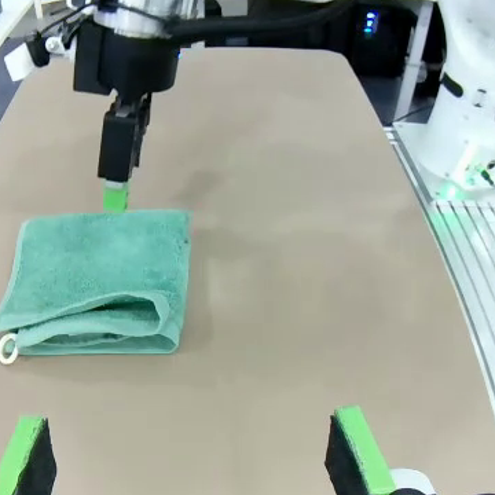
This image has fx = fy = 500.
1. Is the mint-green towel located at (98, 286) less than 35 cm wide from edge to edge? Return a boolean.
True
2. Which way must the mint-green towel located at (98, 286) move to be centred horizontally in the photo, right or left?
right
